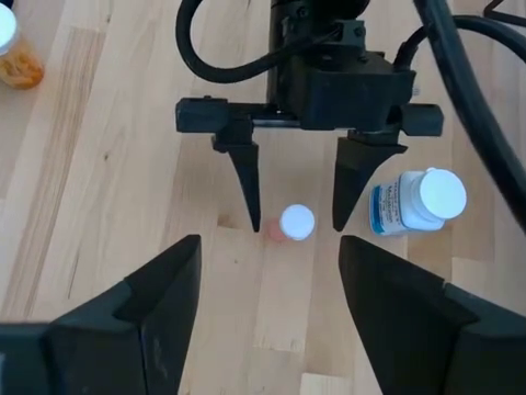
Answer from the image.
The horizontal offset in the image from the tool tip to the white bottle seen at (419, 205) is 13 cm to the right.
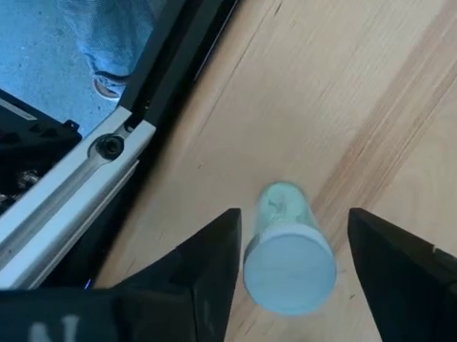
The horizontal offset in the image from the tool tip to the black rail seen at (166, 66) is 6 cm to the left.
